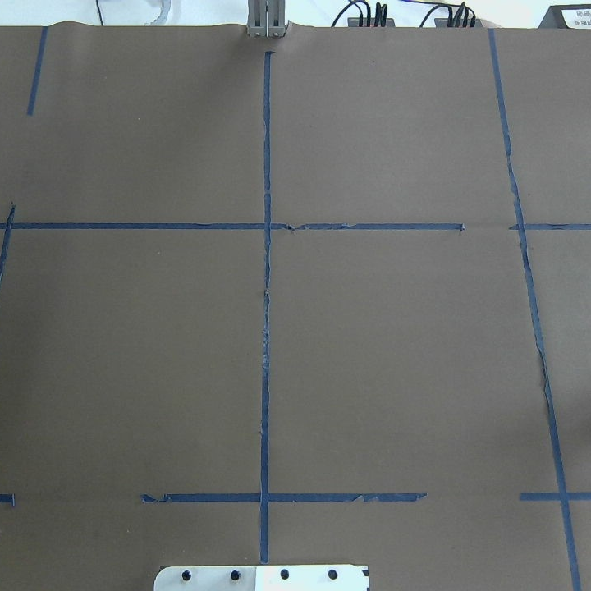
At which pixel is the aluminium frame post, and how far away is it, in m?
(265, 18), 0.990 m
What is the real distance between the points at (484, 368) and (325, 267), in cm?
27.6
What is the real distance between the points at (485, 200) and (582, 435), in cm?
38.1
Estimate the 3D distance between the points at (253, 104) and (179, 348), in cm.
44.5
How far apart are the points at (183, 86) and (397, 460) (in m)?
0.707
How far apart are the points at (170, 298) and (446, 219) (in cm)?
45.0
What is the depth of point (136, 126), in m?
0.965
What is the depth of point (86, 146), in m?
0.944
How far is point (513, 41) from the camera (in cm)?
102.9
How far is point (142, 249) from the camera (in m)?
0.884
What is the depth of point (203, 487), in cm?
76.1
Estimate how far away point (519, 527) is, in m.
0.746
